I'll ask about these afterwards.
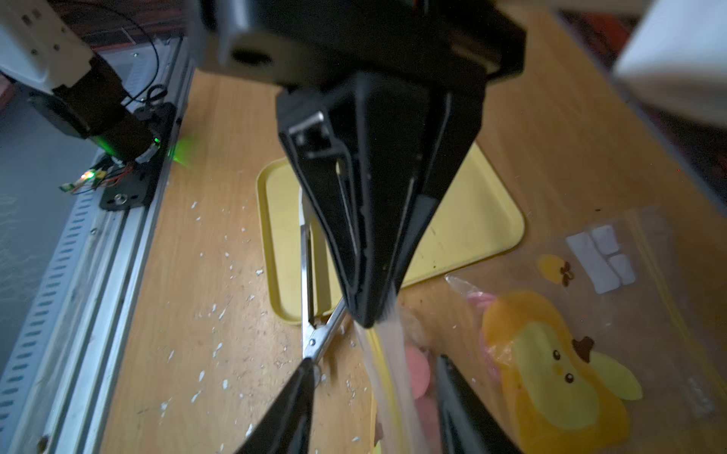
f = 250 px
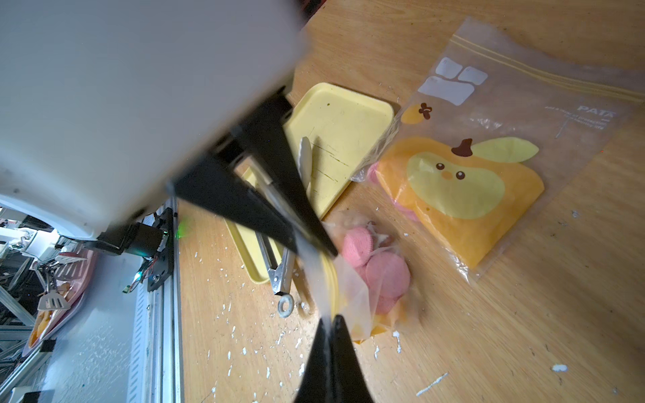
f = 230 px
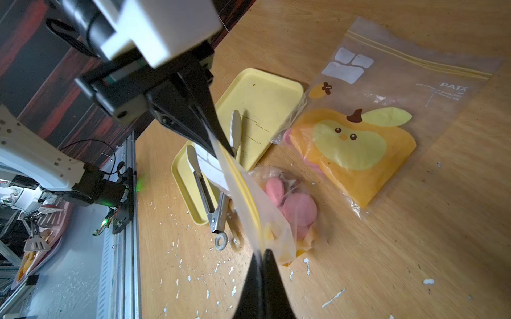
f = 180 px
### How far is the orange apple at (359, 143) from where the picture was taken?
21.2 cm

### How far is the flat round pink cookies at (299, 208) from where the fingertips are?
14.3 cm

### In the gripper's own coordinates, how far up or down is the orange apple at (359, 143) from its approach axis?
Up: 0.8 cm

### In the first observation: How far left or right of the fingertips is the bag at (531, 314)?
Right: 14.4 cm

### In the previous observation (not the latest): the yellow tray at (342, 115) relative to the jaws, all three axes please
Right: 2.3 cm, up: 3.7 cm, forward: 33.2 cm

